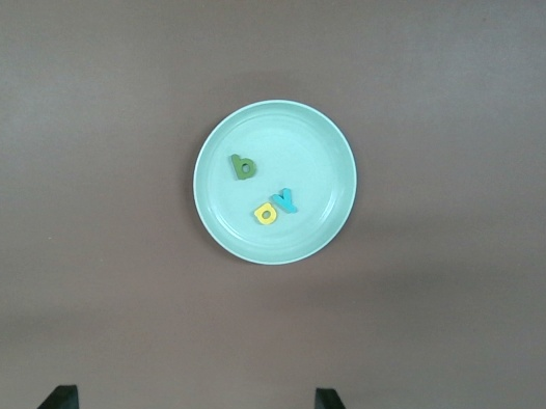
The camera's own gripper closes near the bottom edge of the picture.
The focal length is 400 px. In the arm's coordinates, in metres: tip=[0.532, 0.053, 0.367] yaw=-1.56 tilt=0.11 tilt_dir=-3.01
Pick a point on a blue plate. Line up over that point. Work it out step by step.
Blue plate: pixel (299, 153)
Going straight down, the gripper lands at: (211, 236)
Error right in the picture: about 0.110 m
Error up in the picture: about 0.101 m
Picture right, in the arm's axes = (cos(yaw), sin(yaw)) = (cos(-1.56), sin(-1.56)) = (0.011, -1.000)
Picture up, in the arm's axes = (-sin(yaw), cos(yaw)) = (1.000, 0.011)
Move = error right * picture right + error up * picture up = 0.110 * (0.011, -1.000) + 0.101 * (1.000, 0.011) = (0.102, -0.109) m
Goal = tip + move = (0.532, 0.053) + (0.102, -0.109) = (0.634, -0.056) m
Distance to move = sqrt(0.102^2 + (-0.109)^2) = 0.149 m
Lined up already (within 0.02 m)? 0.149 >= 0.02, so no
